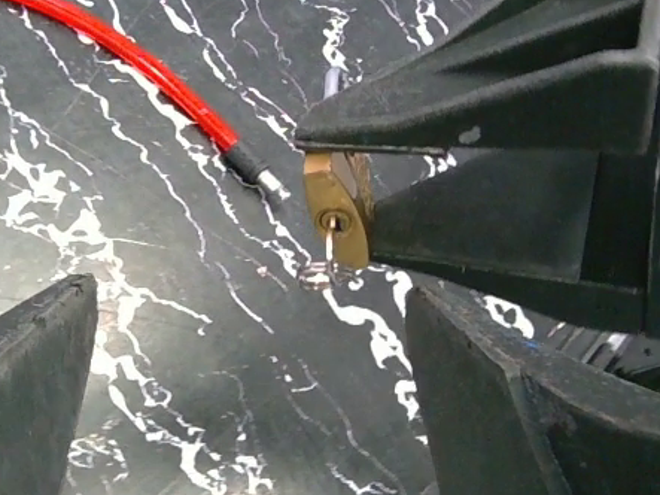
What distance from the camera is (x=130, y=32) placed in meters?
0.41

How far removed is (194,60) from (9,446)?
14.70 inches

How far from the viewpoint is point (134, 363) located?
0.34 metres

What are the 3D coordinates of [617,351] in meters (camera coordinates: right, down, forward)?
(0.213, 0.077, 0.509)

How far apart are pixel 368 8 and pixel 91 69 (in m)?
0.25

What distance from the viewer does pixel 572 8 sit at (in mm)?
159

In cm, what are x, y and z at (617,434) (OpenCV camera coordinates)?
(2.8, 1.8, 6.7)

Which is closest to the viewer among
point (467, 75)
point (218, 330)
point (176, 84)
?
point (467, 75)

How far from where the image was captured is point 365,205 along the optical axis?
180 millimetres

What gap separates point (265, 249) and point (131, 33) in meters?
0.17

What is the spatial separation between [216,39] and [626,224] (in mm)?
347

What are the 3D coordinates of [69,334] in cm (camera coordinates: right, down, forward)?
(-5.2, 1.7, 12.5)

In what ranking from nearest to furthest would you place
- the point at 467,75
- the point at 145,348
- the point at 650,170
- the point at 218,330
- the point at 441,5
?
1. the point at 467,75
2. the point at 650,170
3. the point at 145,348
4. the point at 218,330
5. the point at 441,5

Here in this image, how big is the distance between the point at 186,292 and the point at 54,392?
0.25 m

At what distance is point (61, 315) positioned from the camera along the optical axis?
0.12m

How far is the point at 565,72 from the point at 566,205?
0.06 m

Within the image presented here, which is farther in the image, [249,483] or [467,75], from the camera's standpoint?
[249,483]

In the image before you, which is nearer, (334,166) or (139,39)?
(334,166)

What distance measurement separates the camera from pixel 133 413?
32.8 cm

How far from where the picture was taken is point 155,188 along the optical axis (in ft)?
1.25

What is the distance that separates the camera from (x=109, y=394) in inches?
12.79

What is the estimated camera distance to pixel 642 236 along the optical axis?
16.8cm

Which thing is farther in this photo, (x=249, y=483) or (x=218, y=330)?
(x=218, y=330)
